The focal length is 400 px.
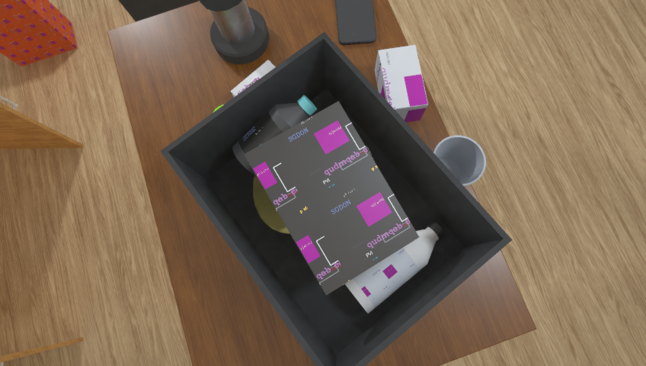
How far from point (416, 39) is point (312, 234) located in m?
1.472

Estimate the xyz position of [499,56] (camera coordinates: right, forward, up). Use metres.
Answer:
(0.765, 1.735, 0.547)

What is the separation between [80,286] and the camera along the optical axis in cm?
158.4

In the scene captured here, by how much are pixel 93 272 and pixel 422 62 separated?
161.6 cm

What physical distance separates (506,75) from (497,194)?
530 millimetres

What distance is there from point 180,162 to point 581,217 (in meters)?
1.570

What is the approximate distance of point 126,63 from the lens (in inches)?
31.43

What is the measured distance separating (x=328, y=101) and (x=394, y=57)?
144mm

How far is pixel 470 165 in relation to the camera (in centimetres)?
68.4

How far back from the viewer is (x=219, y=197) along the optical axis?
71.7 cm

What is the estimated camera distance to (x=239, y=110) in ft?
2.013

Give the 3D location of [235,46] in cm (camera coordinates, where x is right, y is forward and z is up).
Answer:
(-16.7, 75.8, 25.8)

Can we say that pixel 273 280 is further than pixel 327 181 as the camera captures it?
Yes

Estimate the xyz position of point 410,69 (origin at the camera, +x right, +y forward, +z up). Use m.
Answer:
(0.152, 0.693, 0.197)

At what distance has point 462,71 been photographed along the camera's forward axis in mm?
1726

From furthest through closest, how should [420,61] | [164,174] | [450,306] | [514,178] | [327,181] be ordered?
[420,61]
[514,178]
[164,174]
[450,306]
[327,181]

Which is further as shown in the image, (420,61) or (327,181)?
(420,61)

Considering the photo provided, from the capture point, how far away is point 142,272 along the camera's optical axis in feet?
5.205

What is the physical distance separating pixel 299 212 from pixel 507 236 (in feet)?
0.917

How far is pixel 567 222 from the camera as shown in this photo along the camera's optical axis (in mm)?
1567

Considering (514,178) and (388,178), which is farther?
(514,178)

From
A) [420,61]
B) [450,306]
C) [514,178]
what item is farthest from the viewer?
[420,61]

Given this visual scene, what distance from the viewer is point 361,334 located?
2.182ft
